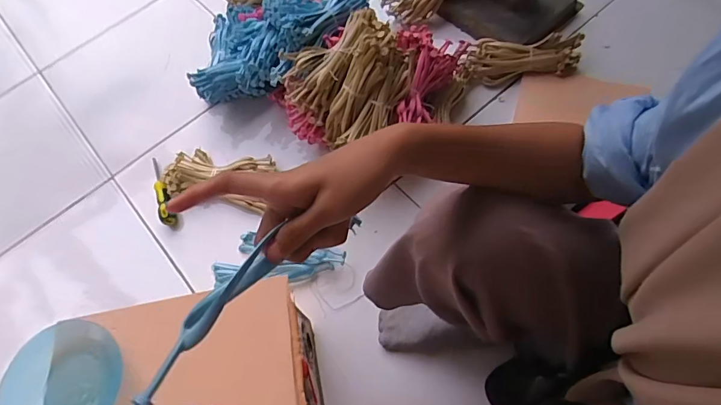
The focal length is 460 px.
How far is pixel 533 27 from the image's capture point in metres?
0.917

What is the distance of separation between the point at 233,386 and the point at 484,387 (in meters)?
0.381

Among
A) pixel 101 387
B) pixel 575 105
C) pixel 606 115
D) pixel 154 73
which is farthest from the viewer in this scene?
pixel 154 73

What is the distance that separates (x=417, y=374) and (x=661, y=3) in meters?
0.905

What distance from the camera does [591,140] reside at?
35.5cm

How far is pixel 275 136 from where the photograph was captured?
3.337 feet

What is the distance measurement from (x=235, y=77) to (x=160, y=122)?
1.967 feet

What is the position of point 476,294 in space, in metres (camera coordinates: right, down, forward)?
(0.096, 0.077, 0.378)

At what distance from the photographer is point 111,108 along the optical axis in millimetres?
1262

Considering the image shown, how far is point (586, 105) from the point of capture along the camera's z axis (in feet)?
2.832

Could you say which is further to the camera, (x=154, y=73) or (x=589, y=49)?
(x=154, y=73)

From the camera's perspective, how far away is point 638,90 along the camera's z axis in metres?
0.866

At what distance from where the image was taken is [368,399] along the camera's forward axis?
2.301ft

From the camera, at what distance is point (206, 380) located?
499mm

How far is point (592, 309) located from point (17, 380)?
0.565 metres

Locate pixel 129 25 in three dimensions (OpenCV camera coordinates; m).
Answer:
(-0.555, -0.426, 1.095)

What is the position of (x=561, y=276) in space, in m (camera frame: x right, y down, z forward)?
(0.164, 0.060, 0.371)

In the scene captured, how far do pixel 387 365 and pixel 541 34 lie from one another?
2.314 feet

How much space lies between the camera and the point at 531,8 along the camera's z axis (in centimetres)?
92.9

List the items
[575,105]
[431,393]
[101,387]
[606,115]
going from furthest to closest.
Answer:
[575,105]
[431,393]
[101,387]
[606,115]

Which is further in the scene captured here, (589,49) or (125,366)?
(589,49)

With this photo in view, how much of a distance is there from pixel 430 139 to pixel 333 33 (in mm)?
552

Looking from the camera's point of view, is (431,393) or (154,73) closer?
(431,393)
